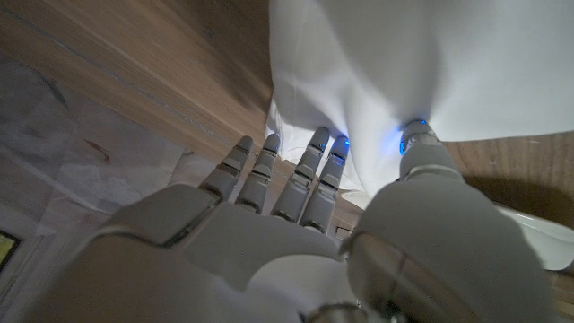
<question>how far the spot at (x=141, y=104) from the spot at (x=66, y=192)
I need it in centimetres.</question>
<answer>about 25.1 centimetres</answer>
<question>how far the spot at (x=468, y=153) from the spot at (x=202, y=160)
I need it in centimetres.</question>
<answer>about 56.0 centimetres</answer>
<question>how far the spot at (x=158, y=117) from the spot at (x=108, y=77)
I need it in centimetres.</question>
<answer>about 9.2 centimetres</answer>
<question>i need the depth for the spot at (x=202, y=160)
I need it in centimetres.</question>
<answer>about 55.8 centimetres</answer>
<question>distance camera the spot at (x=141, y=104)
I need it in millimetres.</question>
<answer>about 327 millimetres</answer>
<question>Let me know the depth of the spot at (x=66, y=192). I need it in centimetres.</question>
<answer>about 39.4 centimetres</answer>
